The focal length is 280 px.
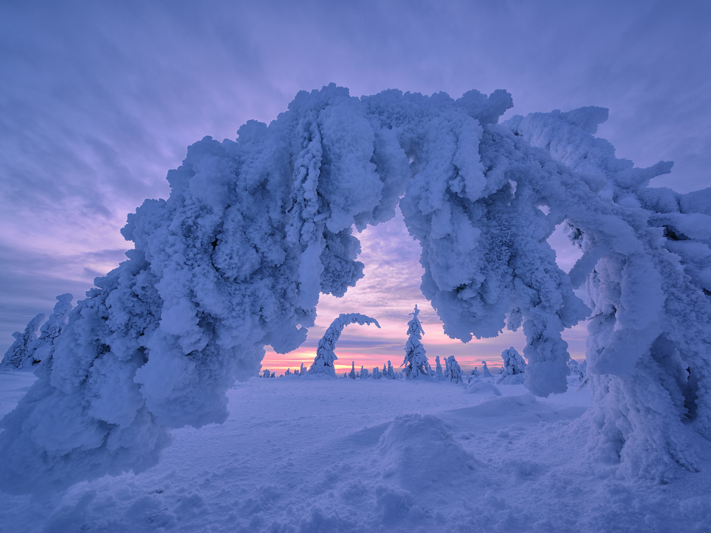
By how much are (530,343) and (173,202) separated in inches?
179

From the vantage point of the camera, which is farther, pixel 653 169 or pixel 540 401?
pixel 540 401

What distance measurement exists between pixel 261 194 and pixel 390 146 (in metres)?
1.78

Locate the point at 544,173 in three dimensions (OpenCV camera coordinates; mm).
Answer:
(2361, -1156, 3375)

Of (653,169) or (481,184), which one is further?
(653,169)

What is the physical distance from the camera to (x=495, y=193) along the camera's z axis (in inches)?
140

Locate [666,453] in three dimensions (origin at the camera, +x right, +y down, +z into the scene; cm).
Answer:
(376, 225, 324)

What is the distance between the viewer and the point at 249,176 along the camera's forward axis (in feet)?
11.2

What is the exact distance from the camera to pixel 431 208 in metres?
3.18

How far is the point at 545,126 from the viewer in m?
5.85

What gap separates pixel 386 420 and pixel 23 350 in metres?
35.0

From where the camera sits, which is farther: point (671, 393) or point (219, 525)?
point (671, 393)

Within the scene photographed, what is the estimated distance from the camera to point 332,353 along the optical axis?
82.7ft

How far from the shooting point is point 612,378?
4190 mm

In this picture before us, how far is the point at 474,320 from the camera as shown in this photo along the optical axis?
330cm

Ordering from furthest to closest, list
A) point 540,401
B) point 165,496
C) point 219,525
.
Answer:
1. point 540,401
2. point 165,496
3. point 219,525

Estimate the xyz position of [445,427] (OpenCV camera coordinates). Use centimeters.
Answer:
(149, 266, 454)

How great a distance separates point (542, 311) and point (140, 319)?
15.2 ft

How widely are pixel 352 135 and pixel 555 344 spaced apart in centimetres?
331

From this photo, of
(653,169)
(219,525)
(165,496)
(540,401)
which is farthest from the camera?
(540,401)

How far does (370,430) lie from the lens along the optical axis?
5.26 metres

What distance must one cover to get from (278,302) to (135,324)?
161 cm

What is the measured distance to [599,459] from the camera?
378 cm
